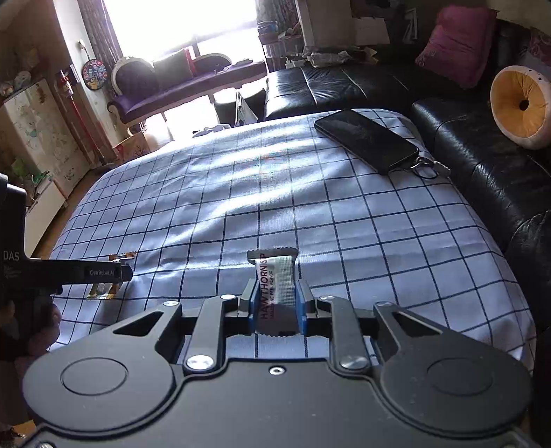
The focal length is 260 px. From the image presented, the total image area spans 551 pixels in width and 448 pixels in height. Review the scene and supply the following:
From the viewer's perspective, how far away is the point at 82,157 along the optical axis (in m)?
2.222

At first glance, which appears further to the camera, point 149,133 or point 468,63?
point 149,133

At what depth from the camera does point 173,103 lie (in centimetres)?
228.3

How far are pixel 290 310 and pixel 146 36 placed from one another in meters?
3.346

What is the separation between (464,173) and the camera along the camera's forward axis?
71.8 cm

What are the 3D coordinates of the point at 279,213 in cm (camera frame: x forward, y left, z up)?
(30.2, -0.5, 1.3)

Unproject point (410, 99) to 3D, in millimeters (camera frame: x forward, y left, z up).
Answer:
(1064, -668, 619)

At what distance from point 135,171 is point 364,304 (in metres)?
0.462

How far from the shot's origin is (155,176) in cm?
42.4

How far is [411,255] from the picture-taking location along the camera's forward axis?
8.96 inches

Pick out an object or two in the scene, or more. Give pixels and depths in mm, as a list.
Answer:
- slim silver hawthorn strip wrapper [276,290]: 127 mm

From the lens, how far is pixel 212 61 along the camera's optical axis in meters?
2.370

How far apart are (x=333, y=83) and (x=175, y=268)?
1.415 meters

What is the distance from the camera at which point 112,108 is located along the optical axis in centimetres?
210.7

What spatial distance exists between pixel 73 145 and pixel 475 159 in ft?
10.565

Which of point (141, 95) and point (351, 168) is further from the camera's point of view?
point (141, 95)

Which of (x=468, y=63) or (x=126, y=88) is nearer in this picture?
(x=468, y=63)

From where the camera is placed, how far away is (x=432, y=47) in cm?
123.1
